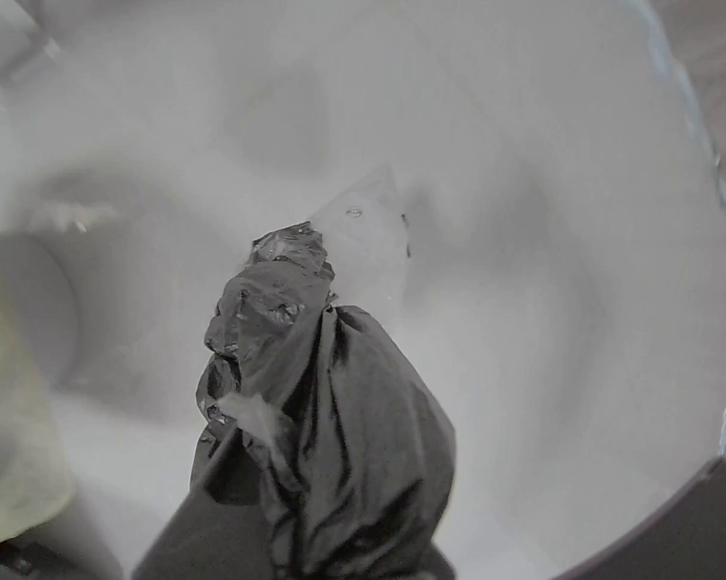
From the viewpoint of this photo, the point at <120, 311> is 257 mm away.
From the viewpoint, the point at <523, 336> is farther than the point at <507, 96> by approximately 63 mm.
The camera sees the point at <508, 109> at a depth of 347 mm.
